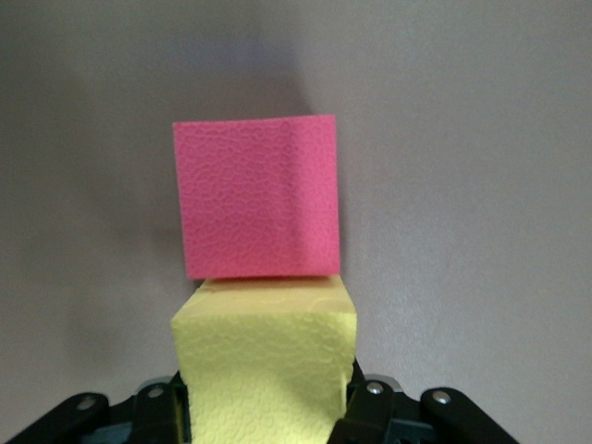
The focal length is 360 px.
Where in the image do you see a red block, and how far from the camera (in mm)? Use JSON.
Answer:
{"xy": [257, 198], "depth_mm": 131}

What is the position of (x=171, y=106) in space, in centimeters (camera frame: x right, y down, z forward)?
(-6.6, -6.1, 18.6)

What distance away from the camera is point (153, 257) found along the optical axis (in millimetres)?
196

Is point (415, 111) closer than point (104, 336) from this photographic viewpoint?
Yes

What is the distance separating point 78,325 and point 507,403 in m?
0.25

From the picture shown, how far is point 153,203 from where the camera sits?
19.2cm

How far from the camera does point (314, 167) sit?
130 mm

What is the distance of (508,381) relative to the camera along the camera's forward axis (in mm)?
198

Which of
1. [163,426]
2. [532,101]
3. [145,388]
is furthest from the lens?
[532,101]

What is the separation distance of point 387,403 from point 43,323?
0.20 metres

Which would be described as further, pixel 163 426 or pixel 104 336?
pixel 104 336

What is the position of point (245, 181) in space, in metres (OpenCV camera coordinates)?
(-0.019, -0.015, 0.131)

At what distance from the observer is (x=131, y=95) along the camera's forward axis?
18.6cm

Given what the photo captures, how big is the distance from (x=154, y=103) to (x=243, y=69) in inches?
1.97

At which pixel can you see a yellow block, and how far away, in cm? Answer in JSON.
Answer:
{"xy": [265, 351], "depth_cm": 11.5}

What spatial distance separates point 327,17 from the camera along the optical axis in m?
0.18

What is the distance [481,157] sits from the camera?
0.18 metres

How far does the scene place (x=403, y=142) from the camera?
0.18m

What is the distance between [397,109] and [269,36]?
75 mm
